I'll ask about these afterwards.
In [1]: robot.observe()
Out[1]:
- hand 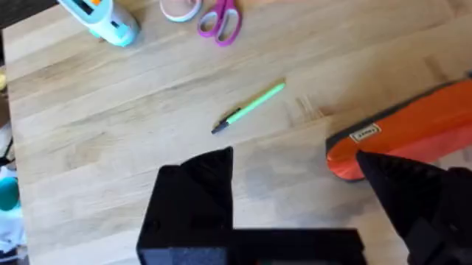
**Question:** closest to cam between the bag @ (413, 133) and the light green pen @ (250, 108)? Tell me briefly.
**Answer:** the bag

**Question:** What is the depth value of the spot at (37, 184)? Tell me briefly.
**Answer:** Depth: 545 millimeters.

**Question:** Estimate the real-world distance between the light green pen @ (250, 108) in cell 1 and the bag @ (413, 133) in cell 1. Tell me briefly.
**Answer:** Just about 234 millimeters.

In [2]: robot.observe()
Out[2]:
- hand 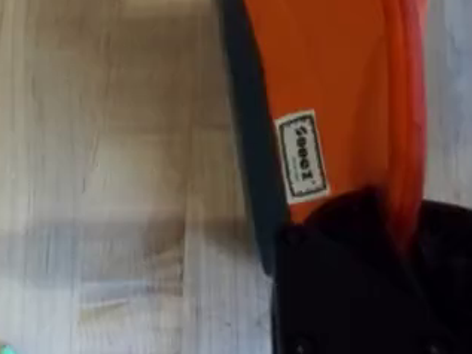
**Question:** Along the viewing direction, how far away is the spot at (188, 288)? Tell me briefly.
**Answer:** Somewhere near 257 millimeters.

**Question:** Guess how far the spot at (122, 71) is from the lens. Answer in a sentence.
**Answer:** The depth is 272 millimeters.

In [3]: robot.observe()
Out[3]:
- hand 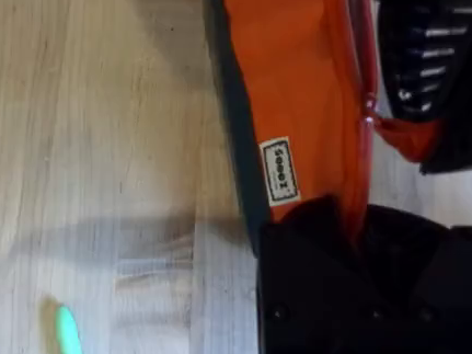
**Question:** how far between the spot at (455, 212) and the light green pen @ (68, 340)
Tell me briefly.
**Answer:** Somewhere around 272 millimeters.

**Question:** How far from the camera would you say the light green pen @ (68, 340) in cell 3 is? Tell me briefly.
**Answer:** Estimated at 234 millimeters.

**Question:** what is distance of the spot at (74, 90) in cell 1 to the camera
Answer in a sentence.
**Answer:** The depth is 560 millimeters.

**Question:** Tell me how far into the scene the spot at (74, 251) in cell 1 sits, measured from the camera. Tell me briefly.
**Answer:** Maybe 503 millimeters.

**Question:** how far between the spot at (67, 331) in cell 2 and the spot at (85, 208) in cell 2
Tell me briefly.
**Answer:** Straight line: 55 millimeters.

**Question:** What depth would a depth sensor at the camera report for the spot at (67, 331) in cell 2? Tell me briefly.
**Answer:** Close to 249 millimeters.

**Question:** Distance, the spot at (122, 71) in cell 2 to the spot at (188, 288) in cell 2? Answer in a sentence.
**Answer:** My estimate is 111 millimeters.

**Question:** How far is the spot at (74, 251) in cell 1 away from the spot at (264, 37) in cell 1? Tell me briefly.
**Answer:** Estimated: 529 millimeters.

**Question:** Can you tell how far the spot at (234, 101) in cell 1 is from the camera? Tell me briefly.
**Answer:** Looks like 471 millimeters.

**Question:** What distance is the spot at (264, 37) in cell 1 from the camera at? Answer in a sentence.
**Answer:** Its depth is about 477 millimeters.

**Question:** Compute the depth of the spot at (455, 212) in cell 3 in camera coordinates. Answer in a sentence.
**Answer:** The depth is 286 millimeters.

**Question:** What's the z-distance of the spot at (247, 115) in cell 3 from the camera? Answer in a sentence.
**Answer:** The depth is 273 millimeters.

